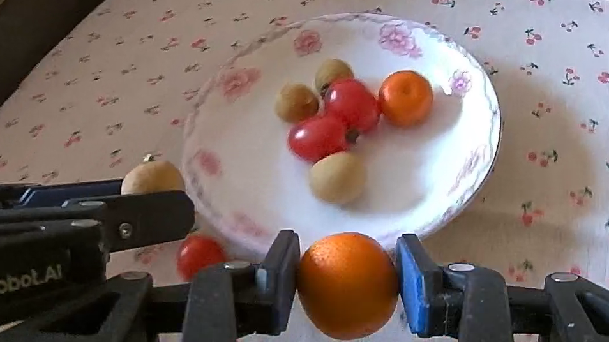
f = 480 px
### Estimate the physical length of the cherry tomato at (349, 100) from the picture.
About 3.5 cm

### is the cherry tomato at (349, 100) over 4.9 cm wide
No

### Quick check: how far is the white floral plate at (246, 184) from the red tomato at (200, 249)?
About 5.3 cm

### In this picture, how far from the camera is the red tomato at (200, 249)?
About 23.4 cm

